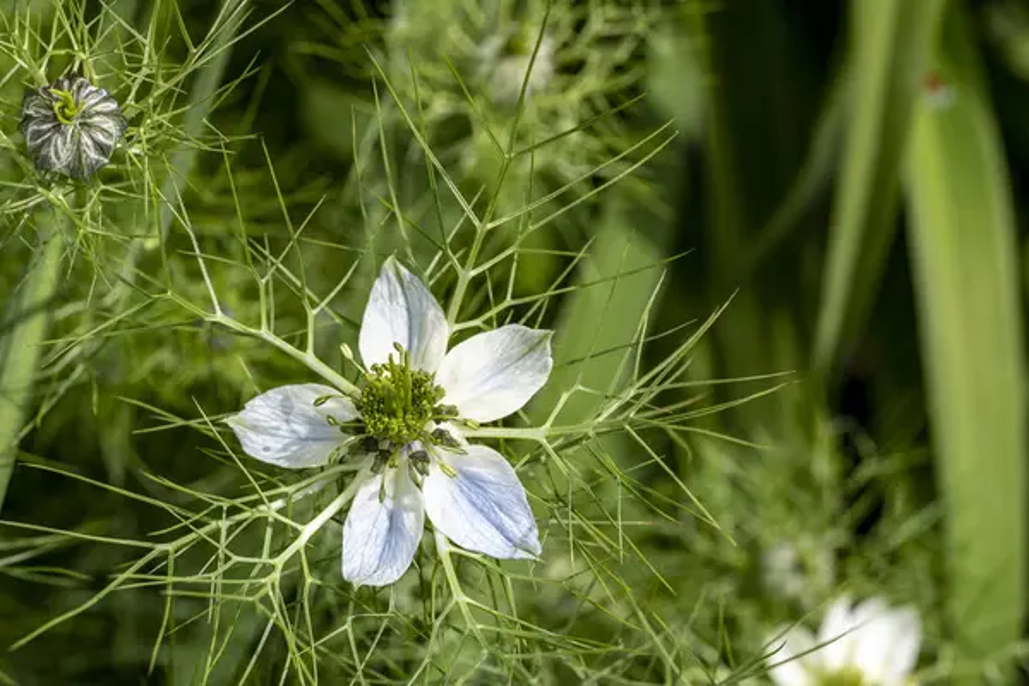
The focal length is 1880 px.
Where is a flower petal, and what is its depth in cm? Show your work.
Position in the image: (292, 426)
Endpoints: (235, 433), (355, 415)
Span in the image = sqrt((355 - 235)**2 + (433 - 415)**2) = 121 px
Actual span ~ 1.5 cm
Depth = focal length * actual span / span in the image = 1880 * 1.5 / 121 = 23.3 cm
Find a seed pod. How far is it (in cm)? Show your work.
Position in the image: (71, 127)
Endpoints: (23, 108), (117, 143)
Span in the image = sqrt((117 - 23)**2 + (143 - 108)**2) = 100 px
Actual span ~ 1.2 cm
Depth = focal length * actual span / span in the image = 1880 * 1.2 / 100 = 22.6 cm
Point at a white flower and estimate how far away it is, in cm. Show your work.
Position in the image: (412, 431)
Endpoints: (381, 585), (433, 297)
Span in the image = sqrt((433 - 381)**2 + (585 - 297)**2) = 293 px
Actual span ~ 3.6 cm
Depth = focal length * actual span / span in the image = 1880 * 3.6 / 293 = 23.1 cm
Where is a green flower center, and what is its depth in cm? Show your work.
Position in the image: (400, 402)
Endpoints: (386, 362), (415, 439)
Span in the image = sqrt((415 - 386)**2 + (439 - 362)**2) = 82 px
Actual span ~ 1.0 cm
Depth = focal length * actual span / span in the image = 1880 * 1.0 / 82 = 22.9 cm
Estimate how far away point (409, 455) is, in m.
0.229
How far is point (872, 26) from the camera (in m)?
0.322
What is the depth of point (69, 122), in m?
0.227
